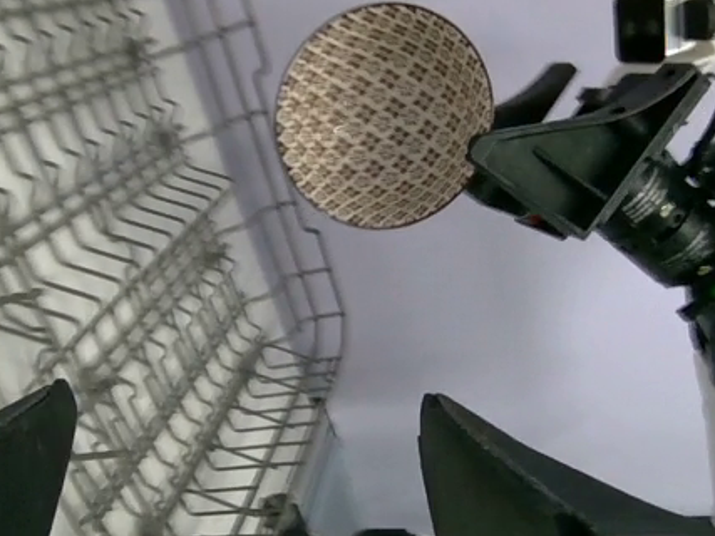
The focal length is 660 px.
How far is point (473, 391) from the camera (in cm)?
84.2
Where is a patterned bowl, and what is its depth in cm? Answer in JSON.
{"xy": [385, 119], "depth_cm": 33.0}
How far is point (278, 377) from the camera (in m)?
0.758
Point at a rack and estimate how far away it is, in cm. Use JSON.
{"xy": [74, 171], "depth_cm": 49.5}
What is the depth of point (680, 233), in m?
0.375
